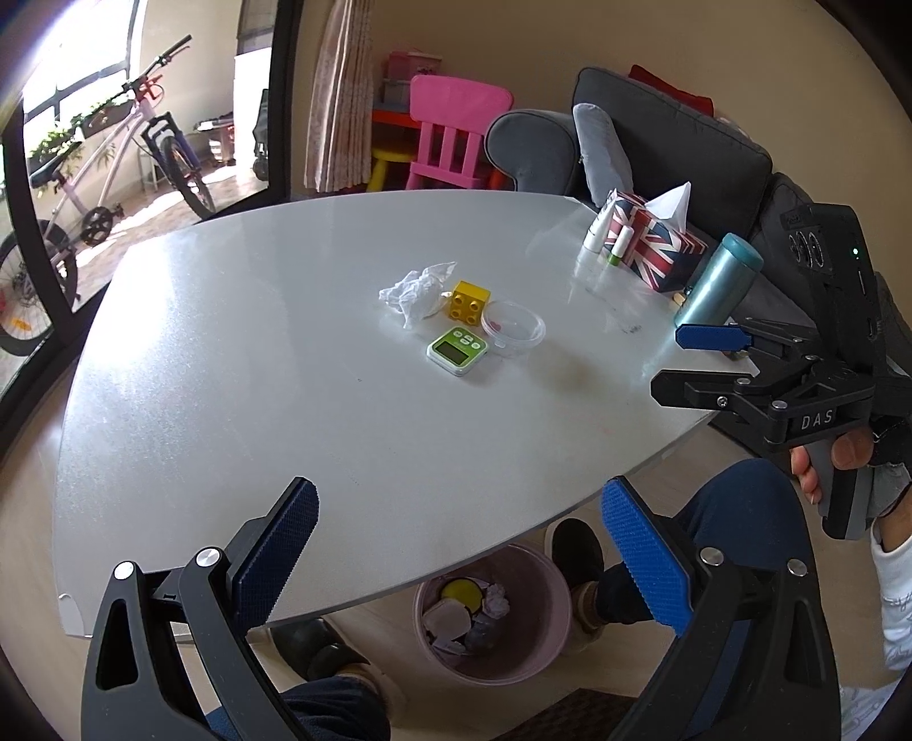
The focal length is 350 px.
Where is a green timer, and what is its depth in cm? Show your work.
Pixel: (457, 351)
Edges: (439, 337), (476, 362)
Span in the image = √((476 − 439)² + (362 − 337)²) = 45 px
Actual span ≈ 3.9 cm
Depth = focal length × actual span ÷ span in the image = 350 × 3.9 ÷ 45 = 30.3 cm
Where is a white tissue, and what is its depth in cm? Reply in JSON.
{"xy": [416, 297], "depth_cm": 29.9}
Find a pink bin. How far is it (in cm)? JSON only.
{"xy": [536, 628], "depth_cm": 43.4}
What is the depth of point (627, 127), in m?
0.84
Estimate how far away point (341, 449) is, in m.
0.23
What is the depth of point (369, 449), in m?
0.23
